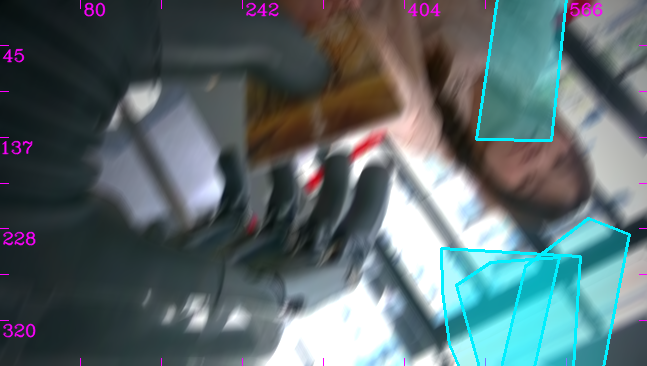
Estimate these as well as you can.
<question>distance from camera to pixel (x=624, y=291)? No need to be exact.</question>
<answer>around 3.0 m</answer>
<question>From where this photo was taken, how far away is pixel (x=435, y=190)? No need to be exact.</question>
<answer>around 3.8 m</answer>
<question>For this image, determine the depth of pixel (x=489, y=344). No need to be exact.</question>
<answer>around 3.3 m</answer>
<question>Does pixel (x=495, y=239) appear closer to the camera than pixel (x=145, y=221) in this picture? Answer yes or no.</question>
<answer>no</answer>
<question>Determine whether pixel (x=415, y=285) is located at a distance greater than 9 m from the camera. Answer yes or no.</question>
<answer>no</answer>
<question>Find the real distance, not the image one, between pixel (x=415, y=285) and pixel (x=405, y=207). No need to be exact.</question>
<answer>around 0.9 m</answer>
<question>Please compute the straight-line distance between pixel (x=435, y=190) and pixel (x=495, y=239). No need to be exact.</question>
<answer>around 0.8 m</answer>
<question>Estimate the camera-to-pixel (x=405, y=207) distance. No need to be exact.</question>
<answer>around 3.9 m</answer>
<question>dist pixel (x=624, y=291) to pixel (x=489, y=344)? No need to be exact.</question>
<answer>around 1.3 m</answer>
